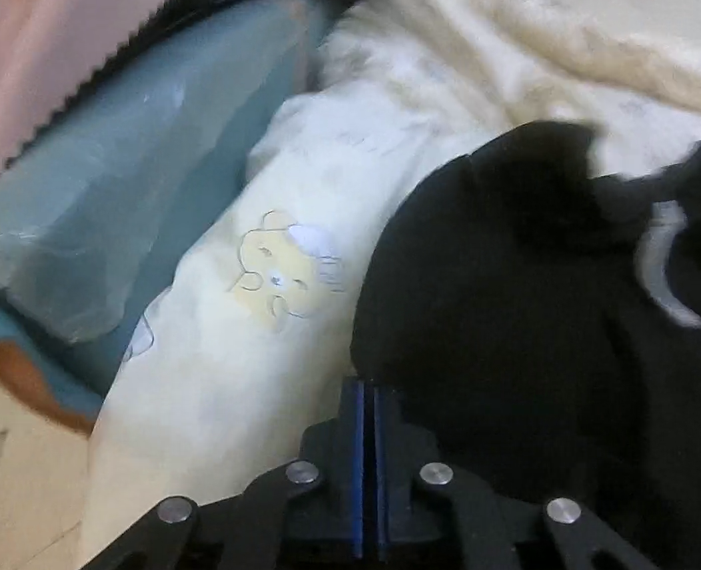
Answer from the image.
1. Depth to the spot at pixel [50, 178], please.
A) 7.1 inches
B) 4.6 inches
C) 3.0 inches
B
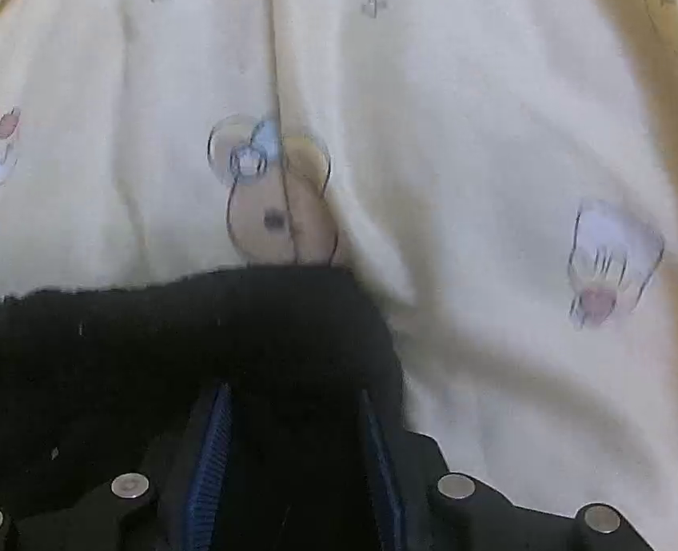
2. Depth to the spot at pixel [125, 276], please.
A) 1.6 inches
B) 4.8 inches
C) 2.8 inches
B
